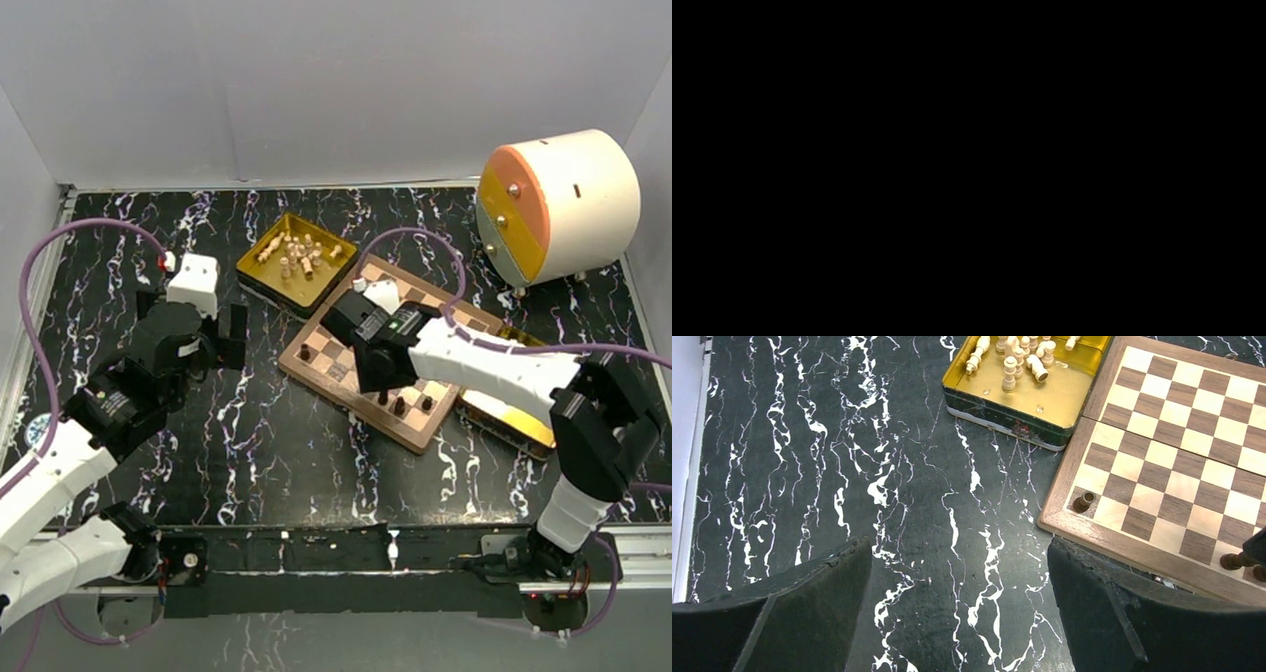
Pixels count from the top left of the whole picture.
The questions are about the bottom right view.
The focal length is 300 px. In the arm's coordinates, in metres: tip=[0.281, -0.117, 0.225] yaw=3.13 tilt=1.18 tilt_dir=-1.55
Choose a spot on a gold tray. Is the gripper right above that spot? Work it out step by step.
Gold tray: at (1009, 420)
Going straight down, the gripper lands at: (975, 576)
Error right in the image ≈ 0.044 m
Error up in the image ≈ 0.183 m
Image right, in the arm's axes = (cos(yaw), sin(yaw)) = (cos(3.13), sin(3.13)) = (-1.000, 0.012)
Image up, in the arm's axes = (-sin(yaw), cos(yaw)) = (-0.012, -1.000)
Move = error right × image right + error up × image up = 0.044 × (-1.000, 0.012) + 0.183 × (-0.012, -1.000) = (-0.046, -0.182) m
New position = tip + move = (0.281, -0.117) + (-0.046, -0.182) = (0.235, -0.299) m
Length of the move = √((-0.046)² + (-0.182)²) = 0.188 m
Lined up (within 0.02 m)? 0.188 ≥ 0.02, so no
